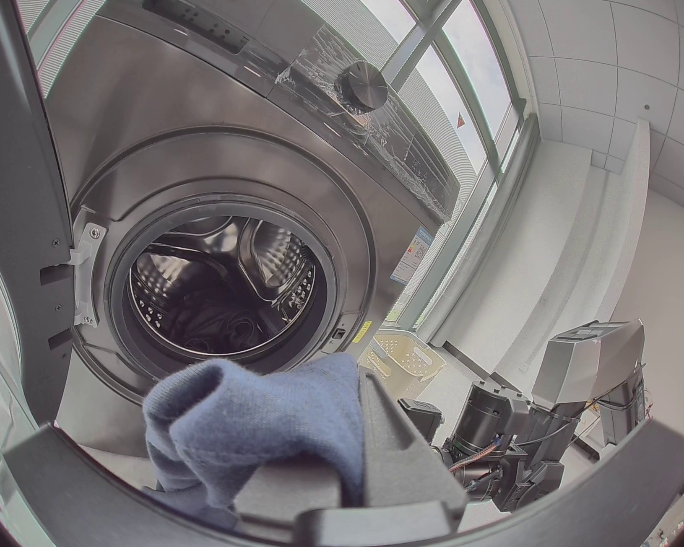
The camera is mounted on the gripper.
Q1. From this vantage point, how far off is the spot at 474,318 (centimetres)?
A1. 201.8 centimetres

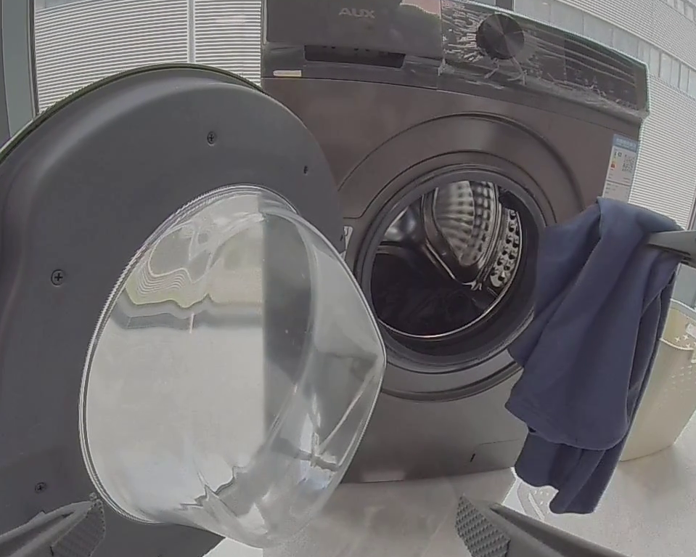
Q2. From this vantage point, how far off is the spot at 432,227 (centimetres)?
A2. 83.0 centimetres

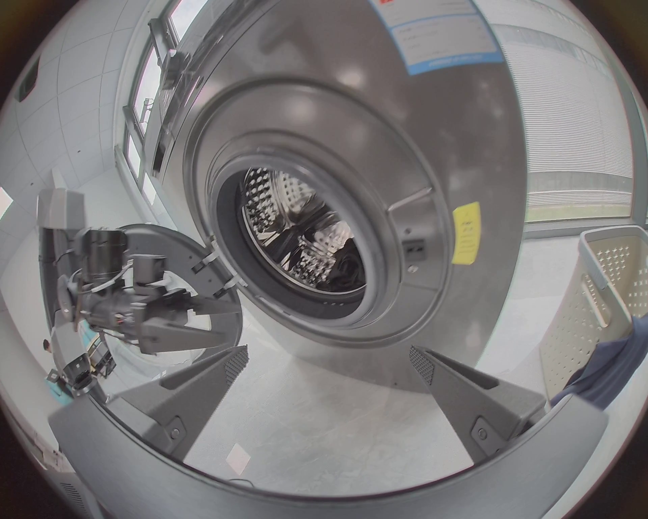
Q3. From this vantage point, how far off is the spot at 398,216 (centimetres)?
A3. 14.4 centimetres

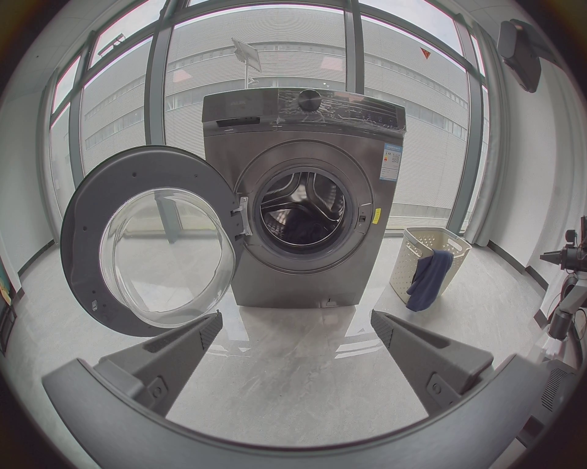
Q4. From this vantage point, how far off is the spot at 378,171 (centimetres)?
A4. 42.0 centimetres

